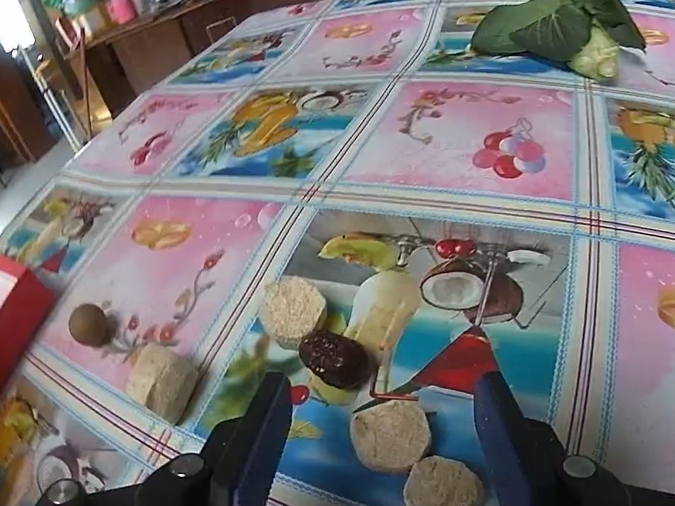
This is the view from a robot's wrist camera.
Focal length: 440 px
With pixel columns counted from the left edge, is the centre column minus the small brown round fruit at (91, 325)'s column positive or negative?
Answer:
Positive.
Using clock directions with 12 straight ahead, is the small brown round fruit at (91, 325) nearer 3 o'clock or 9 o'clock for someone behind the camera facing the same way?
Answer:
9 o'clock.
